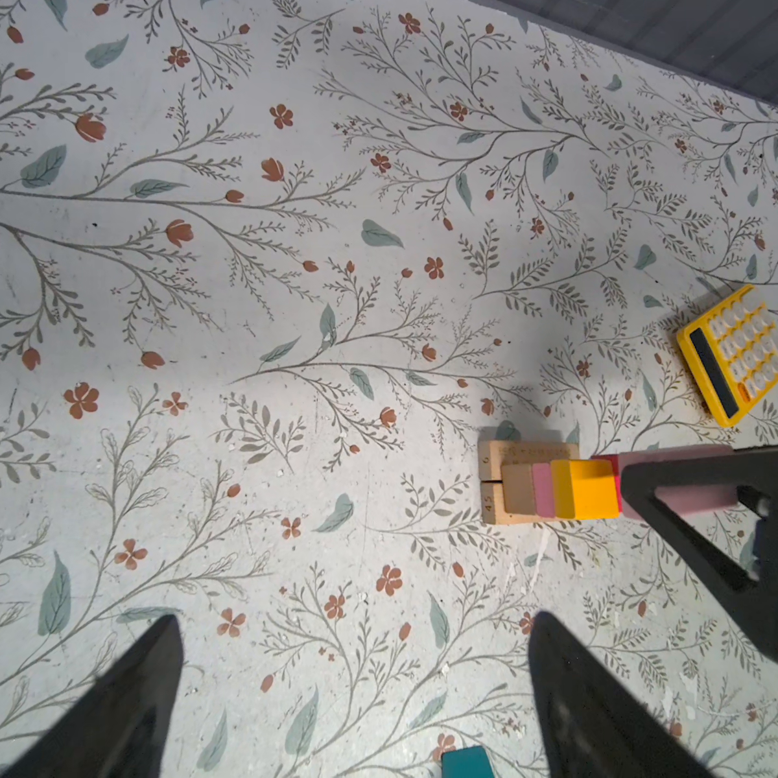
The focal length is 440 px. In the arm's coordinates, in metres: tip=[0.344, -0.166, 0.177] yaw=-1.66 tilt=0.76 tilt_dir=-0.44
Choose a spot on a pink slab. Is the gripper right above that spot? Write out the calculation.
Pink slab: pixel (543, 491)
Where the gripper would land: (260, 558)
Offset right in the picture ≈ 0.153 m
Offset up in the picture ≈ 0.033 m
Picture right, in the arm's axes = (cos(yaw), sin(yaw)) = (cos(-1.66), sin(-1.66)) = (-0.089, -0.996)
Picture up, in the arm's axes = (-sin(yaw), cos(yaw)) = (0.996, -0.089)
Move = offset right × picture right + offset up × picture up = 0.153 × (-0.089, -0.996) + 0.033 × (0.996, -0.089) = (0.019, -0.155) m
New position = tip + move = (0.344, -0.166) + (0.019, -0.155) = (0.363, -0.321) m
Distance to move = √(0.019² + (-0.155)²) = 0.156 m
Lined up (within 0.02 m)? 0.156 ≥ 0.02, so no
